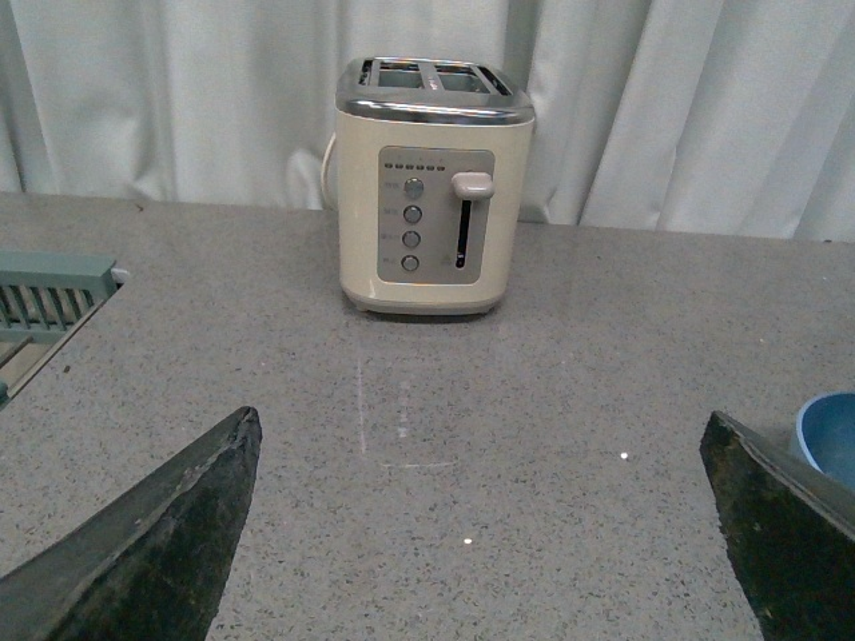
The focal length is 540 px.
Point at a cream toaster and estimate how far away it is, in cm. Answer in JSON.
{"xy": [432, 132], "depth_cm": 38.5}
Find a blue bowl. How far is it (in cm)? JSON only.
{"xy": [823, 440], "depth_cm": 34.7}
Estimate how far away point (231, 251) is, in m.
0.587
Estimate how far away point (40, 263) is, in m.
0.536
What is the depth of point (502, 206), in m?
0.424
